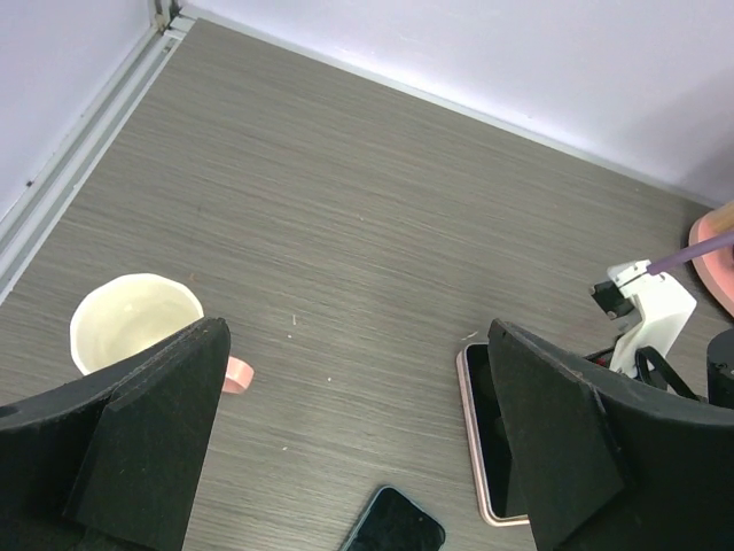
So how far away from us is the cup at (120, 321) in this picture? The scene depth at the cup at (120, 321) is 12 in.
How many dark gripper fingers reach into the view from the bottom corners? There are two dark gripper fingers.
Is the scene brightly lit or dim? Brightly lit
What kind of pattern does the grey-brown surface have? It has a fine, streaky wood-grain pattern.
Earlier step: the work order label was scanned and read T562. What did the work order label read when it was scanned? T562
